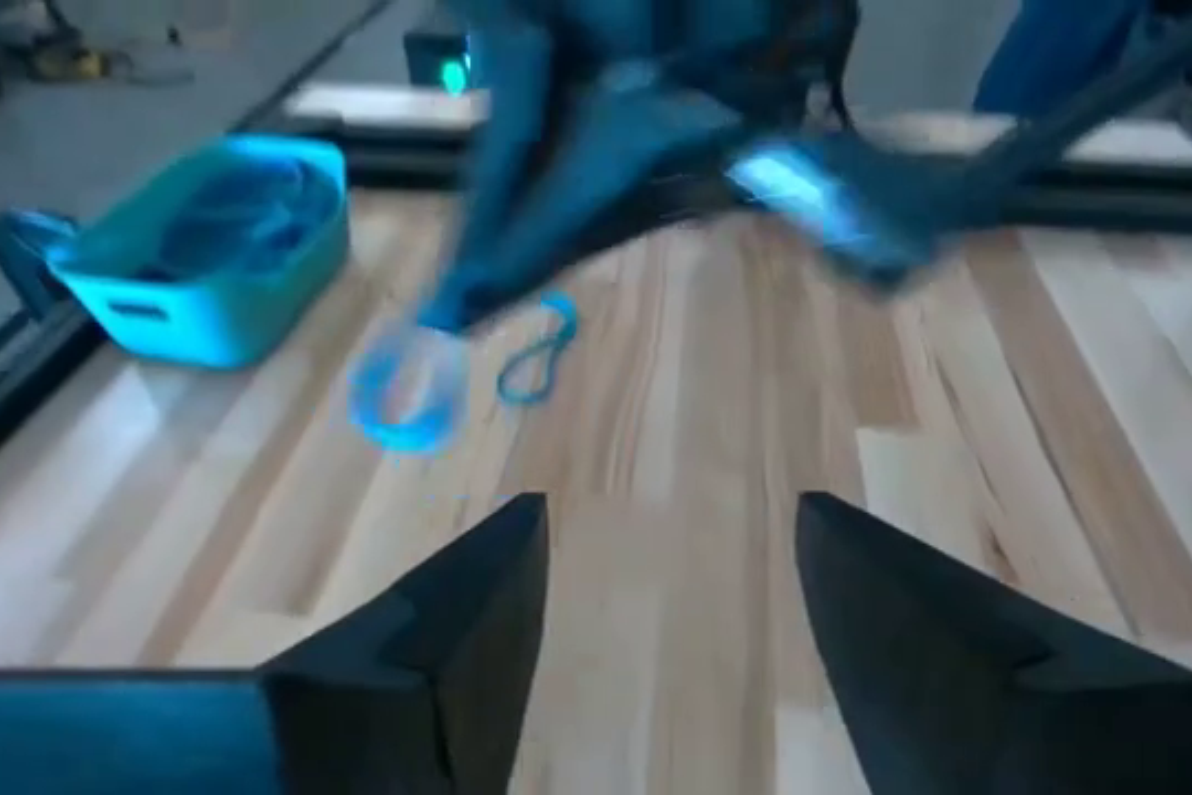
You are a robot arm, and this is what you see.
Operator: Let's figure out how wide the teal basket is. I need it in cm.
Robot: 15.8
